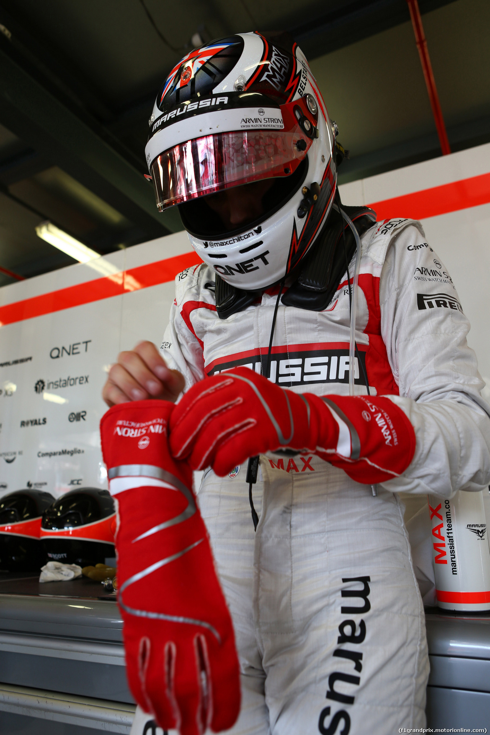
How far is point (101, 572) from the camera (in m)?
1.524
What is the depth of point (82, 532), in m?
1.675
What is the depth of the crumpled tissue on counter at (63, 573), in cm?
154.6
